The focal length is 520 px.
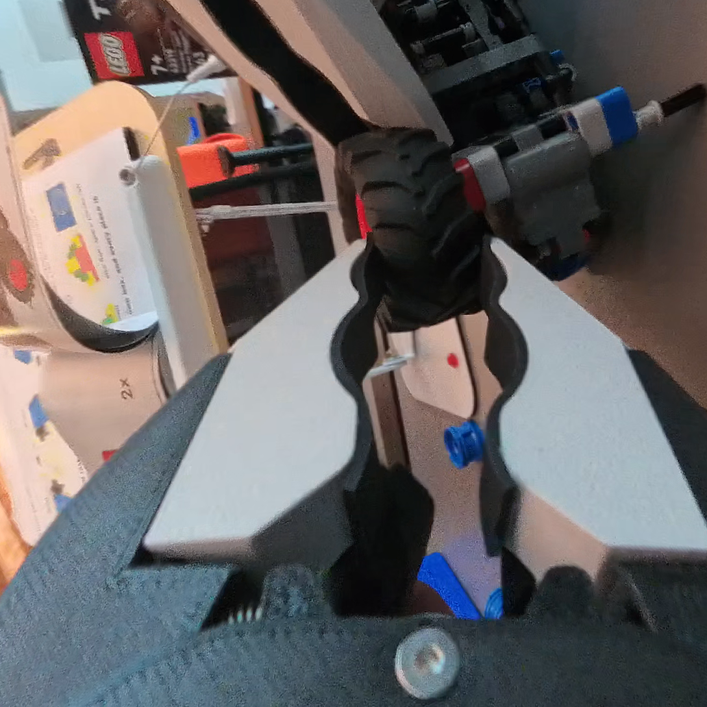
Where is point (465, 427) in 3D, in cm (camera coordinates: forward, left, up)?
(37.0, -8.4, -5.0)

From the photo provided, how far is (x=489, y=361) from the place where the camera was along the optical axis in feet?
0.36

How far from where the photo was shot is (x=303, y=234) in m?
1.53

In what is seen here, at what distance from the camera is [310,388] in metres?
0.09

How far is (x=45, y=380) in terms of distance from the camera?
0.41 metres

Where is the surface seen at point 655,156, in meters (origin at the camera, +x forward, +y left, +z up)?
(0.151, -0.099, 0.065)

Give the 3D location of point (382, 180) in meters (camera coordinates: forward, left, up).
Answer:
(0.123, -0.008, 0.042)

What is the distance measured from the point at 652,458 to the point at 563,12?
177 mm

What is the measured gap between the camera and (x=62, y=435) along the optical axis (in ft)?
1.39

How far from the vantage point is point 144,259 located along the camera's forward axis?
34.3 cm

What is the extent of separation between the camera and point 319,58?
0.13 meters

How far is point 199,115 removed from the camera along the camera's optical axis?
3.10m

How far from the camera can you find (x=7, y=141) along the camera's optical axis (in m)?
0.26

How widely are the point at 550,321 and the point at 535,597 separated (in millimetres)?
53
